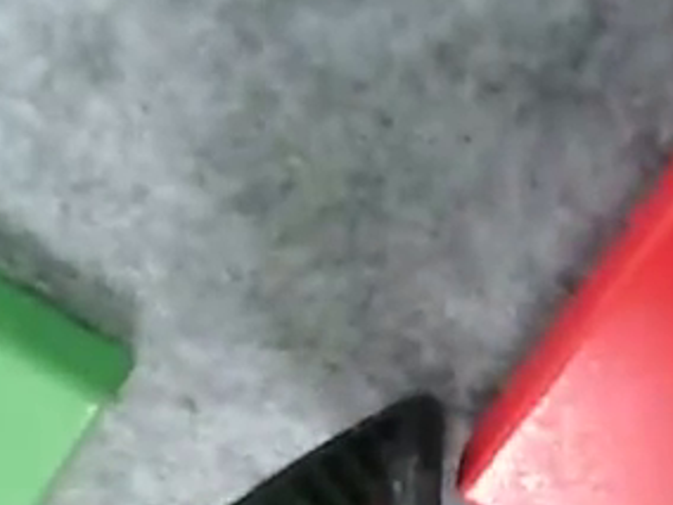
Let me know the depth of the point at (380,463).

11.3 cm

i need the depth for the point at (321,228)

10.9 cm

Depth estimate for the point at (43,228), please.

11.6 cm

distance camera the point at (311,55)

10.2 cm

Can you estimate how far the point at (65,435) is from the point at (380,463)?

3.3 cm

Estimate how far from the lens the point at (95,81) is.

10.8 cm

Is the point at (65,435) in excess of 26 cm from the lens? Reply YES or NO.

NO

